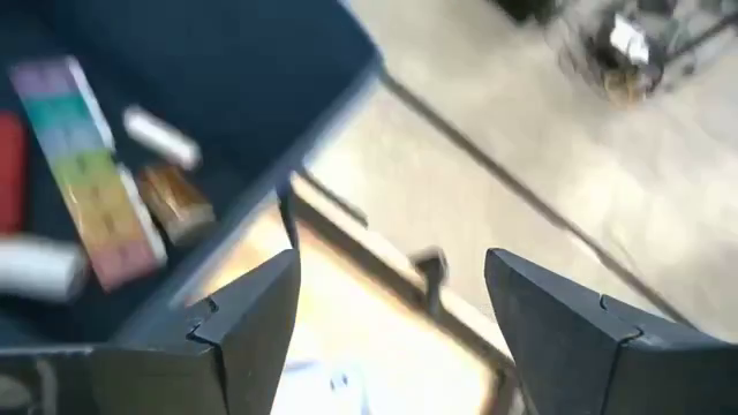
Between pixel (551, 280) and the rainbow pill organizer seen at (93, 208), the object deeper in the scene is the rainbow pill organizer seen at (93, 208).
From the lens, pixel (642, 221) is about 205.2 centimetres away.
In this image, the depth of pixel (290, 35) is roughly 25.4 centimetres.
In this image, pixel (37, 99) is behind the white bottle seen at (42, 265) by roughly 5.1 centimetres.
